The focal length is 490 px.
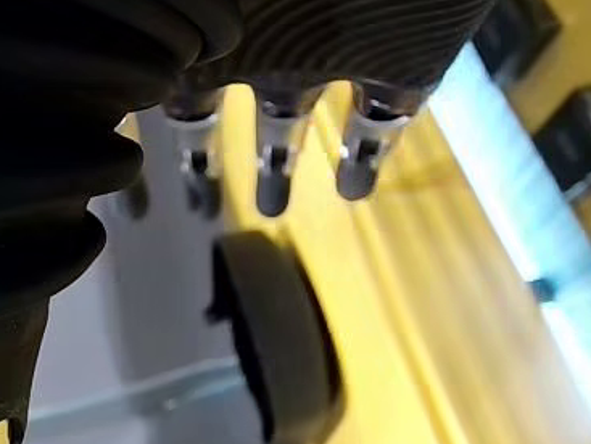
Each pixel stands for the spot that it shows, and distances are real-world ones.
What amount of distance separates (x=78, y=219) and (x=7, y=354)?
2.5cm

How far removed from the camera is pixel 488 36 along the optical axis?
80.9 centimetres

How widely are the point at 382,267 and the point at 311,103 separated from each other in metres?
0.142

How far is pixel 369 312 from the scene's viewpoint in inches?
11.25

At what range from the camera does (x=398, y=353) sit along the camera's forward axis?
0.262m

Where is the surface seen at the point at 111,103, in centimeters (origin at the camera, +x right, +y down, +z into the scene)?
(-2.4, -1.6, 6.4)

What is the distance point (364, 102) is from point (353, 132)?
2.1cm

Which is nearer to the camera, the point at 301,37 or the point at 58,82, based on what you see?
the point at 58,82

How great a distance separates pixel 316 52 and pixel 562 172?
2.281 ft

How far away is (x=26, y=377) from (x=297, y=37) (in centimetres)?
8.0

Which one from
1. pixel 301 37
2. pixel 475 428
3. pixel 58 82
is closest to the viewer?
pixel 58 82

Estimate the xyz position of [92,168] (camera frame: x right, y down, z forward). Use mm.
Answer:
(-28, -8, 65)

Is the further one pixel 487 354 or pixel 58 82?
pixel 487 354

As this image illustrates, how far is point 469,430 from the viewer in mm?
243

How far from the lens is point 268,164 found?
7.57 inches

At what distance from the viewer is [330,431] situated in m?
0.381

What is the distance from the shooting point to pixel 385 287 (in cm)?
27.0

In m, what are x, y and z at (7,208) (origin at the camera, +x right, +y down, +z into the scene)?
(-0.035, -0.002, 0.056)

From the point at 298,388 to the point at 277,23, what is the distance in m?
0.269

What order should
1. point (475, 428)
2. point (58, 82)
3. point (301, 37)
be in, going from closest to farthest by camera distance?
point (58, 82)
point (301, 37)
point (475, 428)

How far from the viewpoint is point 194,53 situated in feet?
0.240

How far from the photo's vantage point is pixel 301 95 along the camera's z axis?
0.139 metres
